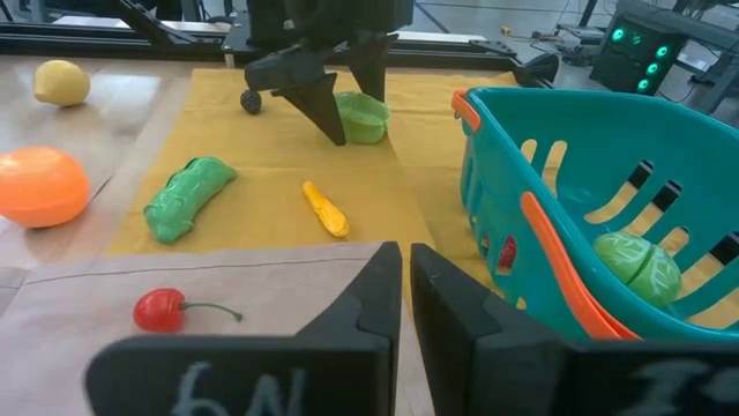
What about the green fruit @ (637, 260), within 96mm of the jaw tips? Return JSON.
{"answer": false}
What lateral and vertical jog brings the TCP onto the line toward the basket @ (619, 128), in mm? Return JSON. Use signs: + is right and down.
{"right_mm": 186, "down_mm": -9}
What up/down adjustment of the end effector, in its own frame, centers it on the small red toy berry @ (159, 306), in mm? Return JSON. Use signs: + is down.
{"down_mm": 66}
